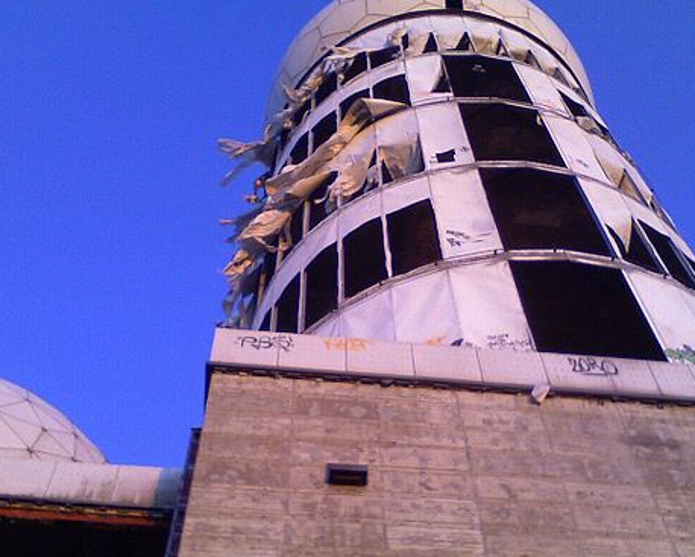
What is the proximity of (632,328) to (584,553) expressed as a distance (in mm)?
6957

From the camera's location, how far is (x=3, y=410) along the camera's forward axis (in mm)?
20873

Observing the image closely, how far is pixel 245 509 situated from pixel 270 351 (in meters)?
2.76

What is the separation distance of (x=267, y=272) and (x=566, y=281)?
8369 mm

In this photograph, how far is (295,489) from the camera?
417 inches

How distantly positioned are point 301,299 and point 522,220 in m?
4.78

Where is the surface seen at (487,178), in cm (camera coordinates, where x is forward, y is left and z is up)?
(2000, -284, 202)

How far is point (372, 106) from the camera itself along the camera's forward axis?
23.8m

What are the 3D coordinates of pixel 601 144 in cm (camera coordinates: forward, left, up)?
(2385, -613, 322)

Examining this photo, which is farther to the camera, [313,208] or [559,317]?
[313,208]

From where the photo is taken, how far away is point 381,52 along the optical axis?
93.1ft

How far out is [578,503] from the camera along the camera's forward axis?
10.8 meters

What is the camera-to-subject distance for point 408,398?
12.1 m

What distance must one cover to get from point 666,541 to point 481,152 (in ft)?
41.6

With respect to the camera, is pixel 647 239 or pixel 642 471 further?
pixel 647 239

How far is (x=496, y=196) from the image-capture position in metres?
19.9

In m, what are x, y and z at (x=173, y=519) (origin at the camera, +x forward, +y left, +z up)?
(11.21, 1.95, -2.71)

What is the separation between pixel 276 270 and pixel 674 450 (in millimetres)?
11870

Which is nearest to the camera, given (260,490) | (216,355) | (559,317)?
(260,490)

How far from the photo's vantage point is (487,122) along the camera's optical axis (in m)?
22.9

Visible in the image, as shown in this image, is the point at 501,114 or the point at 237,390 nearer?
the point at 237,390

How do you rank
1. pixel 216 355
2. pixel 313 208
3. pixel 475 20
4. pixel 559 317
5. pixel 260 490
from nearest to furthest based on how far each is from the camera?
pixel 260 490 < pixel 216 355 < pixel 559 317 < pixel 313 208 < pixel 475 20

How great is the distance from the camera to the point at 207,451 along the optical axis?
435 inches
